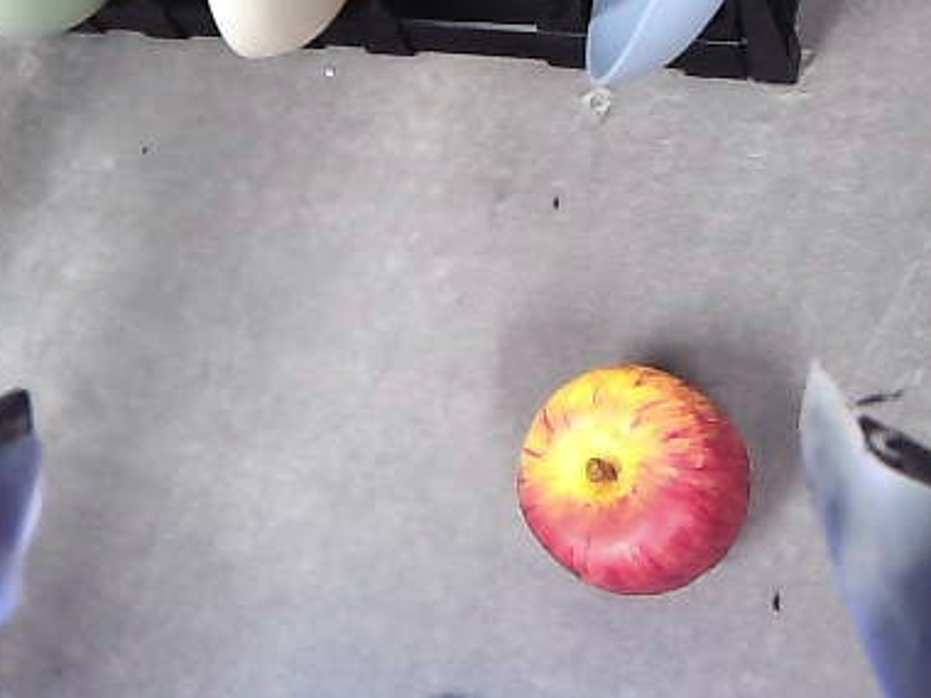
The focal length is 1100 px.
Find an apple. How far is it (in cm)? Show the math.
Location: (635, 469)
Edge pixels: (550, 397), (715, 561)
Span in pixels = √((715 − 550)² + (561 − 397)²) = 233 px
Actual span ≈ 7.0 cm
Distance = focal length × actual span / span in pixels = 1100 × 7.0 / 233 = 33.0 cm
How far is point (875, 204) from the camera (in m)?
0.39
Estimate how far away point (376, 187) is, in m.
0.48
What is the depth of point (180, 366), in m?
0.49
